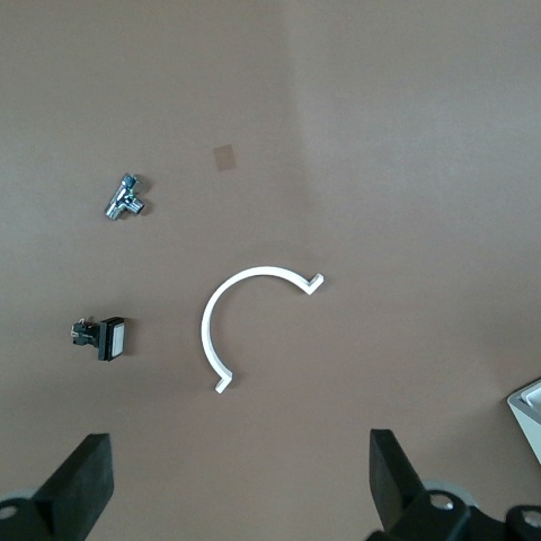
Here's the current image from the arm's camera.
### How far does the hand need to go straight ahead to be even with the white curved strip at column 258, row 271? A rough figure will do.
It's 0.39 m.

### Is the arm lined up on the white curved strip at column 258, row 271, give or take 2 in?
yes

